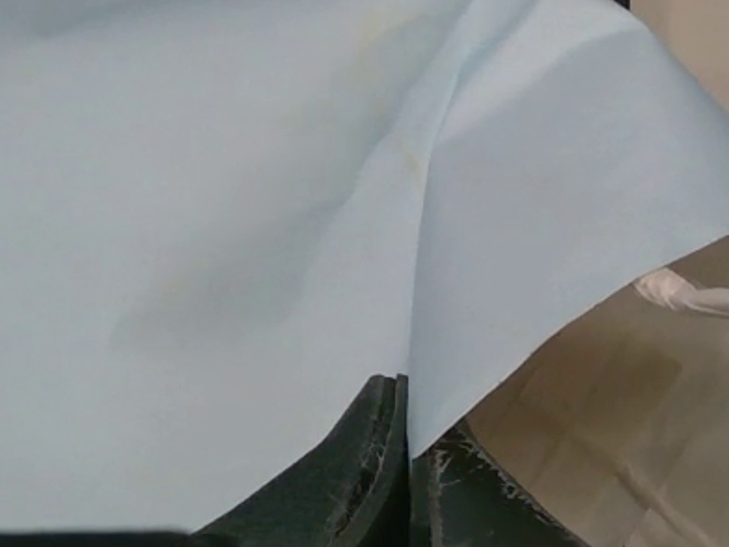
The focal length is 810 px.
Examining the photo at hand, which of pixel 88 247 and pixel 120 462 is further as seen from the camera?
pixel 88 247

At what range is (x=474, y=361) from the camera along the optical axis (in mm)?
119

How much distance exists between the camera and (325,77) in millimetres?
201

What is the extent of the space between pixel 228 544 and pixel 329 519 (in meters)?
0.011

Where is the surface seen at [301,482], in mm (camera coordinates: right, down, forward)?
(-7, 24, 94)

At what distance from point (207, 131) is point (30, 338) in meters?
0.068

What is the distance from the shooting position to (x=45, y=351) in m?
0.210

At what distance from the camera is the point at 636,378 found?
276 mm

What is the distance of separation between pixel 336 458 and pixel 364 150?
10.3 centimetres

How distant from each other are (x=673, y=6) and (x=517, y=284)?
223mm

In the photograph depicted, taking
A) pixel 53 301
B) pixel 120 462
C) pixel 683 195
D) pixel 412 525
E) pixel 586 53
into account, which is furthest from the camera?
pixel 53 301

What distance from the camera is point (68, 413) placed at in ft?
0.665

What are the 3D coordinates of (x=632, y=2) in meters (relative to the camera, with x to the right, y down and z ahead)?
(0.104, -0.105, 0.300)

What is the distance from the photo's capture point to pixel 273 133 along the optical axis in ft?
0.670

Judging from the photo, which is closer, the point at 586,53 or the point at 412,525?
the point at 412,525

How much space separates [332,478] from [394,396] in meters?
0.036

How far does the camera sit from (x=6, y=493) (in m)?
0.200

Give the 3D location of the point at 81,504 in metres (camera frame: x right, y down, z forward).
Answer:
(-0.064, 0.053, 0.192)

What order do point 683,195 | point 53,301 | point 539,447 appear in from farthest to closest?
1. point 539,447
2. point 53,301
3. point 683,195

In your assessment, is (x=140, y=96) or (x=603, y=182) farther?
(x=140, y=96)

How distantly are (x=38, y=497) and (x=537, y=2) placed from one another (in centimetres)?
16.0

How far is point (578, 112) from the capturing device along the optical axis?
14.4 cm

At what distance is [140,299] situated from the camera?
8.11 inches
